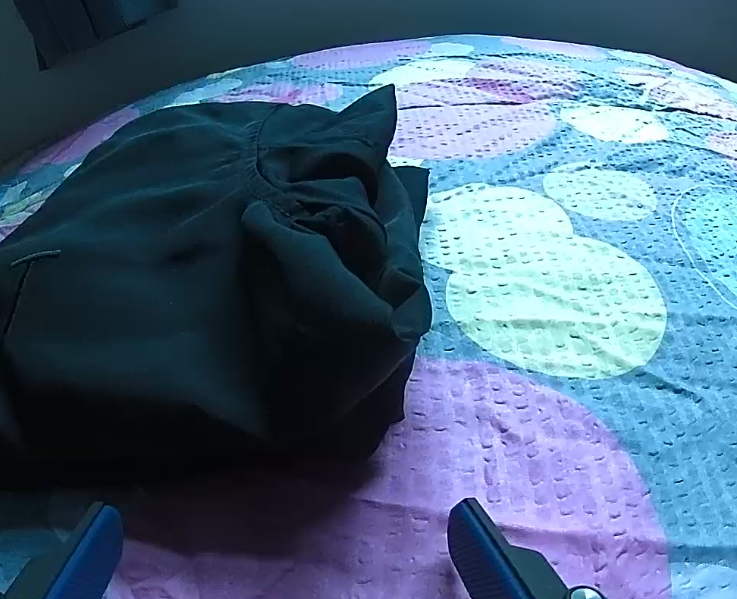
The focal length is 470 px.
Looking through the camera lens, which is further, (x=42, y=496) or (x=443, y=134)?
(x=443, y=134)

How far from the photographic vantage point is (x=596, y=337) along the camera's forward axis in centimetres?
17.4

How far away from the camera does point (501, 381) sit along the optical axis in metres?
0.165

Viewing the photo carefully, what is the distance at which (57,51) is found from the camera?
0.619 meters

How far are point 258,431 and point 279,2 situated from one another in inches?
32.26

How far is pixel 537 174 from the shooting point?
0.278 meters

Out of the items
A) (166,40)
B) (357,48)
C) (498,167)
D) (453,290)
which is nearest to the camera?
(453,290)

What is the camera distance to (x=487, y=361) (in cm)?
17.2

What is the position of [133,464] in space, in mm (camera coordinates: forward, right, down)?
(146, -85, 59)

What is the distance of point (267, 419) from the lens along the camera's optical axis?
0.130 metres

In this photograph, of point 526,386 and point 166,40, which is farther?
point 166,40

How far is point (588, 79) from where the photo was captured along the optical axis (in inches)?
15.12

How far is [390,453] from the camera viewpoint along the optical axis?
0.484 feet

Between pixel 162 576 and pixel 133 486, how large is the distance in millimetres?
40

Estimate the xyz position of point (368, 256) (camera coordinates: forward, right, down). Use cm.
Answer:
(14.2, 0.0, -1.3)

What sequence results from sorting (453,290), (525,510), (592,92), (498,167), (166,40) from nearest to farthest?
(525,510) < (453,290) < (498,167) < (592,92) < (166,40)

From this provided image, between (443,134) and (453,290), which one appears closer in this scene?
(453,290)

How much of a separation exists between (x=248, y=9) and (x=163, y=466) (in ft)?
2.707

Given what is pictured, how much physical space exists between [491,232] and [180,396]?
0.570 feet

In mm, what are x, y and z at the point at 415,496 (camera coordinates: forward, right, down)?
(135, 16, 60)

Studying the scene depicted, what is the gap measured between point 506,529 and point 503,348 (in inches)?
2.87

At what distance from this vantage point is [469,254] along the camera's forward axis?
223 mm

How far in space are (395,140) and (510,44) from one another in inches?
11.52
